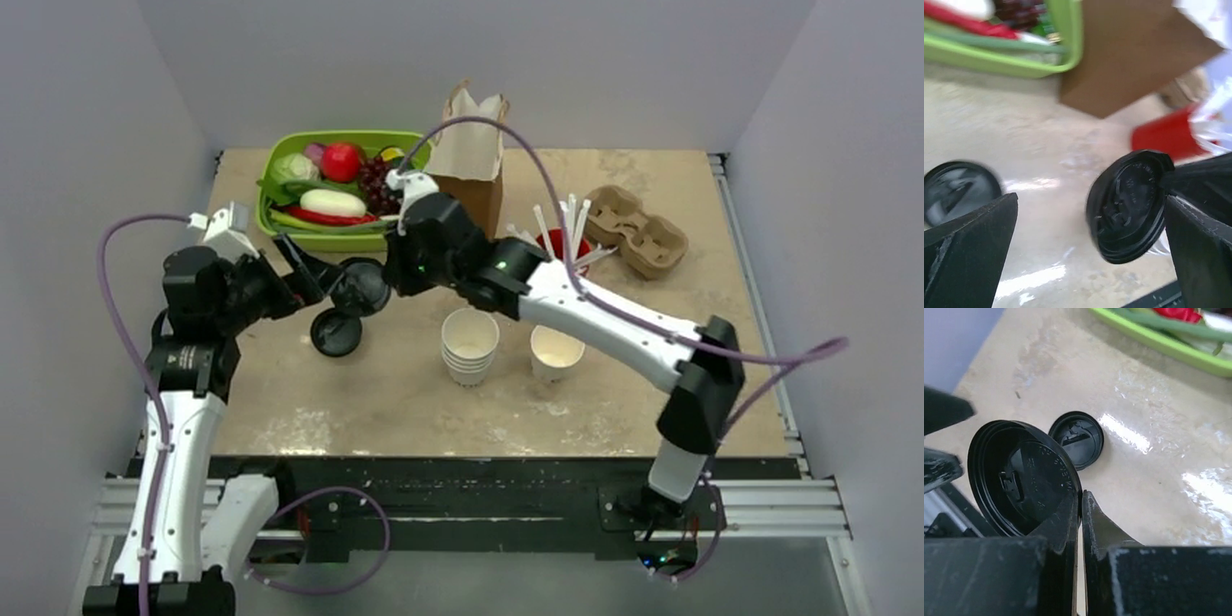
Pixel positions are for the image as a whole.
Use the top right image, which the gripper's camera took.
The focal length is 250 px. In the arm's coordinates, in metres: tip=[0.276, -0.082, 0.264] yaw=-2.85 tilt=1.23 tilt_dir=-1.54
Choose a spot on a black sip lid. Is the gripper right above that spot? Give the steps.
Black sip lid: pixel (1128, 205)
Where the gripper would land: (984, 217)
Error right in the image: about 0.049 m
Error up in the image: about 0.000 m
Image right, in the arm's axes = (cos(yaw), sin(yaw)) = (cos(-2.85), sin(-2.85)) = (-0.958, -0.287)
Image up, in the arm's axes = (-sin(yaw), cos(yaw)) = (0.287, -0.958)
Move = error right * image right + error up * image up = 0.049 * (-0.958, -0.287) + 0.000 * (0.287, -0.958) = (-0.047, -0.014) m
Target = tip + move = (0.276, -0.082) + (-0.047, -0.014) = (0.229, -0.096) m
Distance to move = sqrt((-0.047)^2 + (-0.014)^2) = 0.049 m
Lined up (within 0.02 m)? 0.049 >= 0.02, so no
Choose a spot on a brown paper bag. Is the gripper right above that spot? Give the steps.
Brown paper bag: pixel (1131, 52)
Where the gripper would land: (984, 217)
Error right in the image: about 0.111 m
Error up in the image: about 0.209 m
Image right, in the arm's axes = (cos(yaw), sin(yaw)) = (cos(-2.85), sin(-2.85)) = (-0.958, -0.287)
Image up, in the arm's axes = (-sin(yaw), cos(yaw)) = (0.287, -0.958)
Move = error right * image right + error up * image up = 0.111 * (-0.958, -0.287) + 0.209 * (0.287, -0.958) = (-0.046, -0.232) m
Target = tip + move = (0.276, -0.082) + (-0.046, -0.232) = (0.230, -0.314) m
Distance to move = sqrt((-0.046)^2 + (-0.232)^2) = 0.237 m
Lined up (within 0.02 m)? 0.237 >= 0.02, so no
